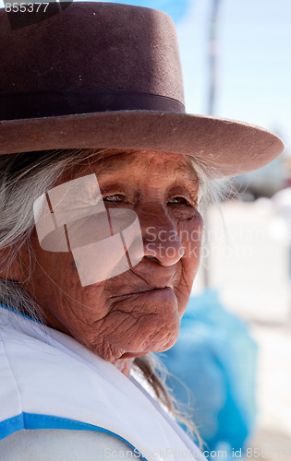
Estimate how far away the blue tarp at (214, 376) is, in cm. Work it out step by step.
Edge pixels: (210, 290), (238, 460)
True span ≈ 18.0 cm
Apparent span = sqrt((238 - 210)^2 + (460 - 290)^2) = 172 px
Focal length ≈ 1710 px
Distance from the camera = focal length * true span / apparent span = 1710 * 18.0 / 172 = 179.0 cm
